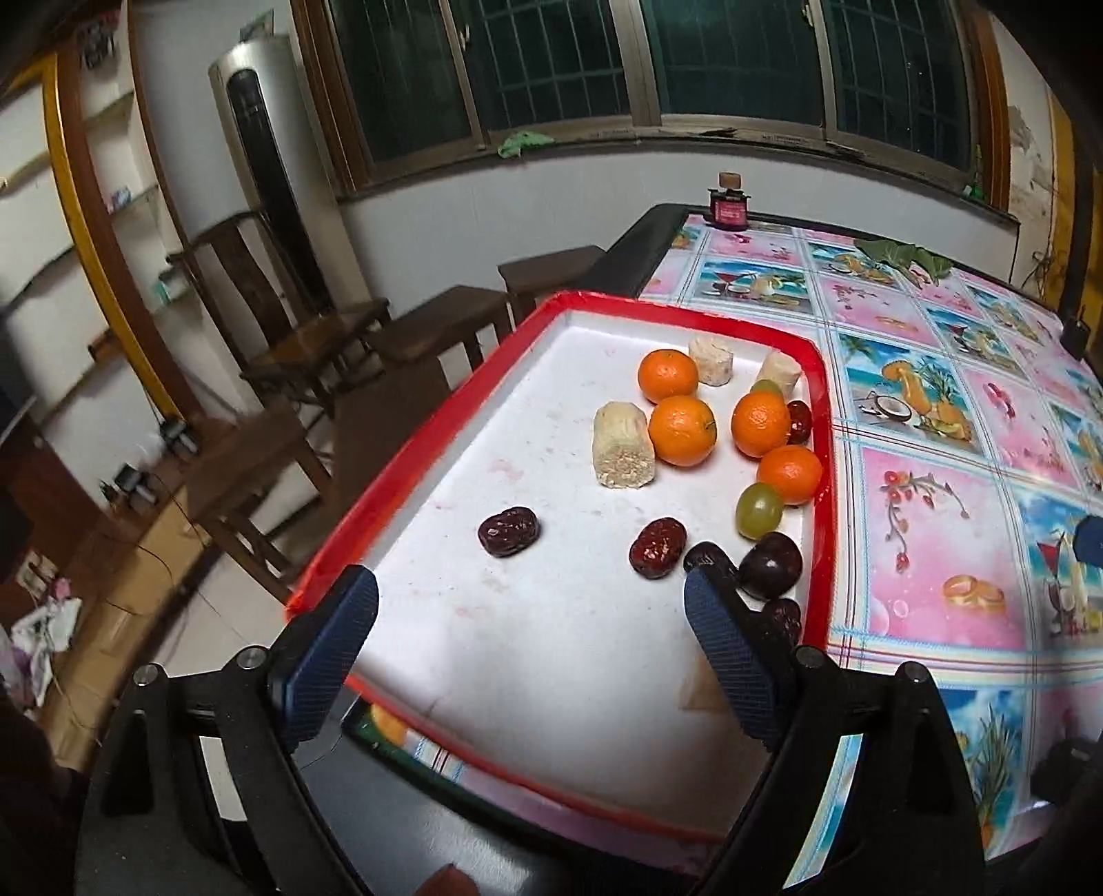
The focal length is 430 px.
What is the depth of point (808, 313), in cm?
32.5
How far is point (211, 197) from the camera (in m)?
1.108
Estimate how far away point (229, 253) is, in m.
1.067
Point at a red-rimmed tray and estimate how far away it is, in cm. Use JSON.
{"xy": [545, 664], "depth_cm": 15.6}
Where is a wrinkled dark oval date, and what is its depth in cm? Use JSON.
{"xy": [511, 530], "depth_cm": 18.8}
